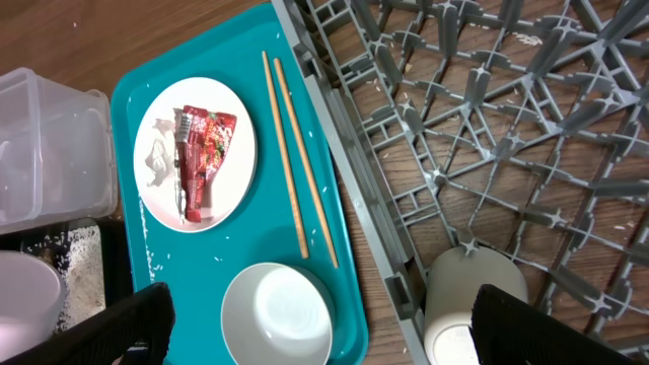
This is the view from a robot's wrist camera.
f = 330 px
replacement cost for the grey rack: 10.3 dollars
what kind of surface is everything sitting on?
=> a brown wood-look surface
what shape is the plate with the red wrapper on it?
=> the plate is round.
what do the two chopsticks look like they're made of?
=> wood
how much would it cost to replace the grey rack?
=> it would cost 10.3 dollars.
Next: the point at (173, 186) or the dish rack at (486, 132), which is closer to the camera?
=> the dish rack at (486, 132)
